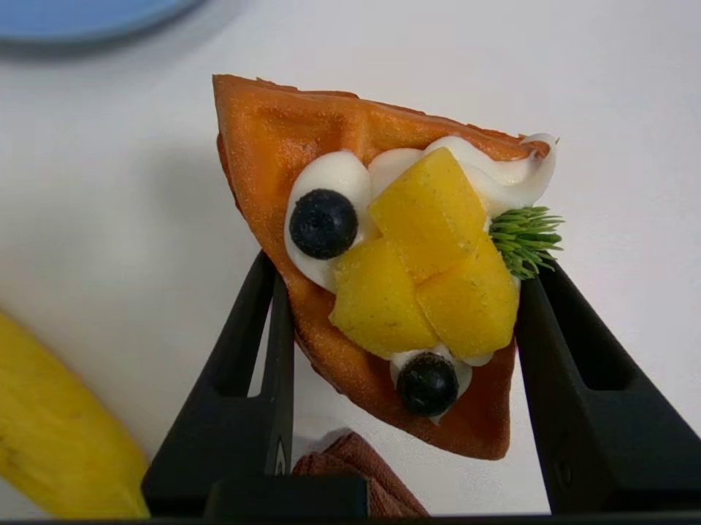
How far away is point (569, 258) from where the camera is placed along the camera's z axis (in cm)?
20.6

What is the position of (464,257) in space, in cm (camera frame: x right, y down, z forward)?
(2.3, -0.1, 9.3)

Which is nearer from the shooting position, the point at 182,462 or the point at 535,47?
the point at 182,462

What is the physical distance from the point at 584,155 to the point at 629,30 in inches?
2.56

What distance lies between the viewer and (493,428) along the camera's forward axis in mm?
119

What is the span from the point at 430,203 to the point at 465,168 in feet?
0.054

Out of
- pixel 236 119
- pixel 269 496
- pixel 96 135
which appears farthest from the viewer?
pixel 96 135

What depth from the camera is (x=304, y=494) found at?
0.063 m

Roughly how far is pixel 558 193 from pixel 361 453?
0.141m

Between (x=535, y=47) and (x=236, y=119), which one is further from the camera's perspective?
(x=535, y=47)

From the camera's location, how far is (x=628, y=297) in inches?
8.10

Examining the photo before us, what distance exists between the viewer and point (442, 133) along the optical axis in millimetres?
108

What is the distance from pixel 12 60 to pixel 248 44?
9.5cm

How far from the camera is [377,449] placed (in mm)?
196

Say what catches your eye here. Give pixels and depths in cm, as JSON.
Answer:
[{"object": "yellow banana", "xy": [4, 394], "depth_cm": 15.5}, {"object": "triangle bread", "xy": [391, 269], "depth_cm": 9.6}]

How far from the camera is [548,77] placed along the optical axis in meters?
0.211

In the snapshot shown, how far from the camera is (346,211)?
98 millimetres

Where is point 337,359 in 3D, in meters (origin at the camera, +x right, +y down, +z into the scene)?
(-0.003, 0.024, 0.115)
